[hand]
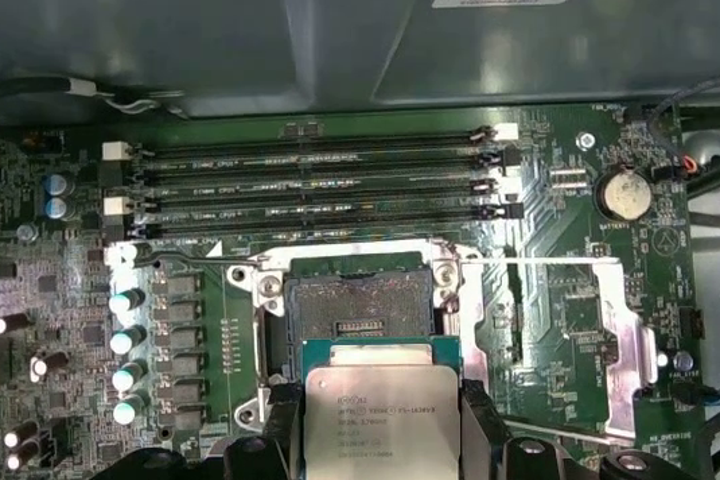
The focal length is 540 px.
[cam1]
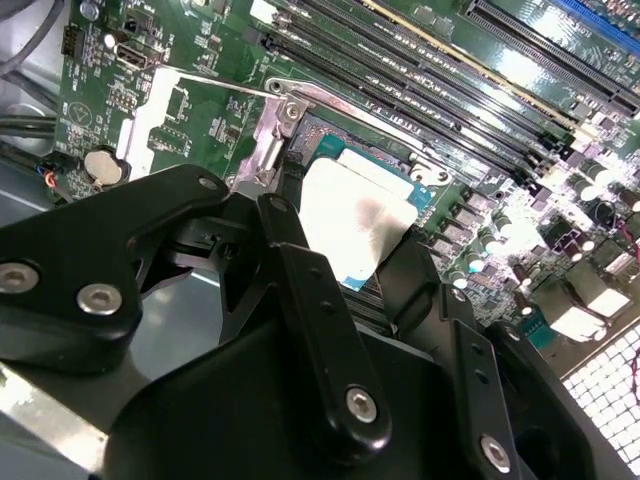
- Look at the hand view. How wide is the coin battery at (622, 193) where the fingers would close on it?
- 2.3 centimeters
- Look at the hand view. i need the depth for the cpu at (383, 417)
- 14.6 centimeters
